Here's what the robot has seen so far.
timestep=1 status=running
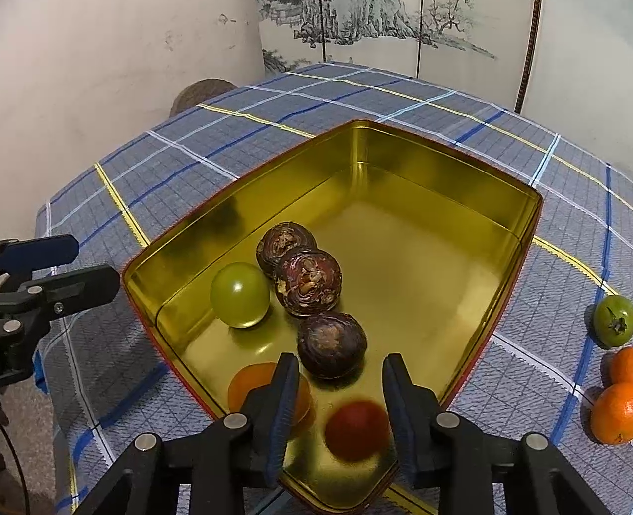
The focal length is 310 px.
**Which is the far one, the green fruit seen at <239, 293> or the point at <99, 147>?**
When the green fruit seen at <239, 293> and the point at <99, 147> are compared by camera distance, the farther is the point at <99, 147>.

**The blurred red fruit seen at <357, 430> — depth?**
The estimated depth of the blurred red fruit seen at <357, 430> from the camera is 12.7 cm.

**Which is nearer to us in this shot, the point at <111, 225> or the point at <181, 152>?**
Comparing the point at <111, 225> and the point at <181, 152>, the smaller distance from the camera belongs to the point at <111, 225>.

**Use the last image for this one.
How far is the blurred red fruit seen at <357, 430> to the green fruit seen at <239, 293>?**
From the blurred red fruit seen at <357, 430> to the green fruit seen at <239, 293> it is 9.3 cm.

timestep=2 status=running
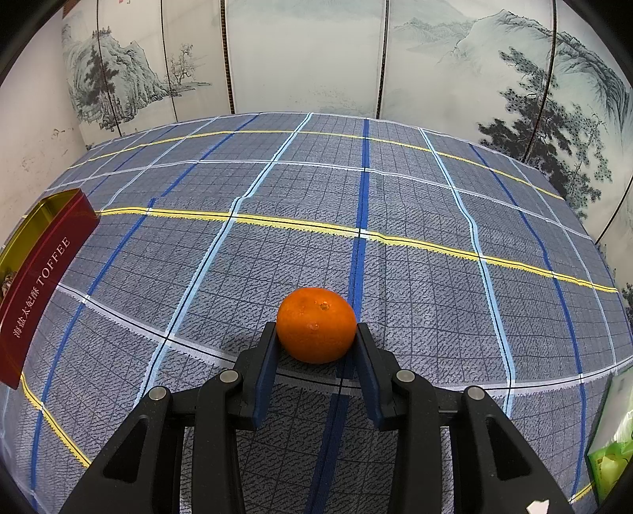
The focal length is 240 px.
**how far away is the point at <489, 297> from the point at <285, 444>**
Measured point to point, the point at <285, 444> and the point at <489, 297> are 16.0 cm apart.

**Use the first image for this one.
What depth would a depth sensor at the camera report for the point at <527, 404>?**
The distance from the camera to the point at <527, 404> is 12.6 cm.

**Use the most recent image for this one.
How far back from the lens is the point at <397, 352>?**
The z-distance from the camera to the point at <397, 352> is 11.9 cm.

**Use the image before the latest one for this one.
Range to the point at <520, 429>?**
The point at <520, 429> sits 11.7 cm from the camera.

